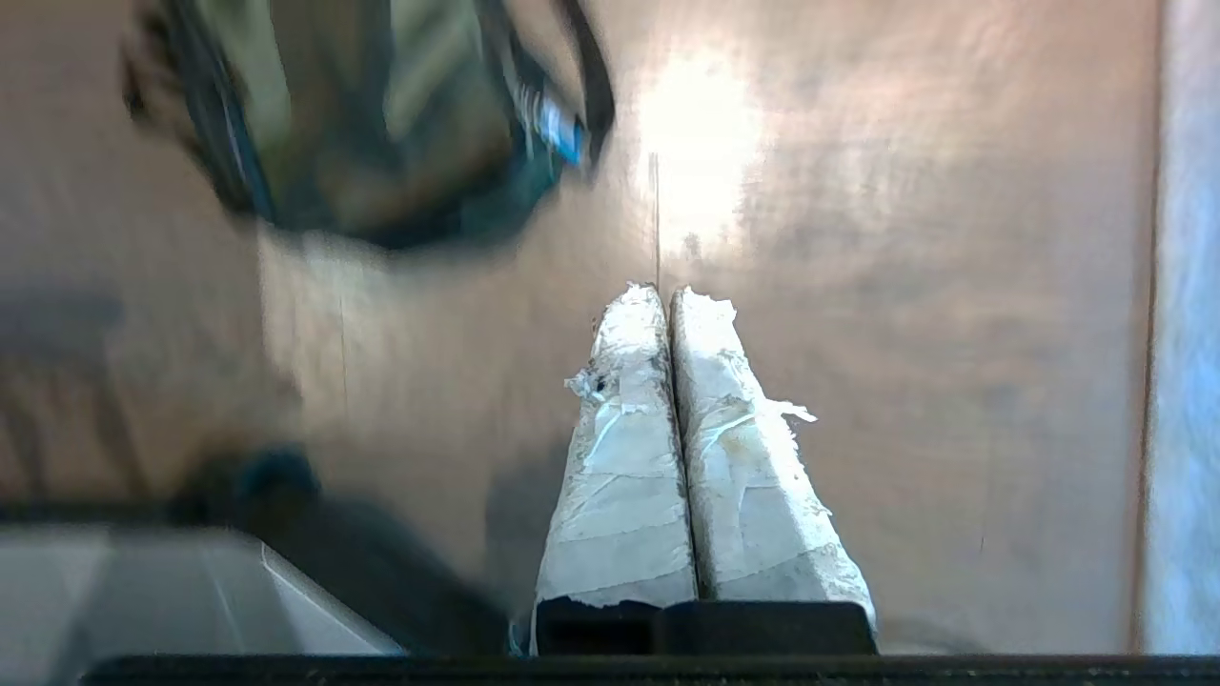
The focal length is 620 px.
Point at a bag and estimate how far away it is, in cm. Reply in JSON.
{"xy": [375, 122], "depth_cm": 39.3}
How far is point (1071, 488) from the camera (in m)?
0.565
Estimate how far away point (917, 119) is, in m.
0.540
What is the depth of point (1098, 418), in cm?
56.0
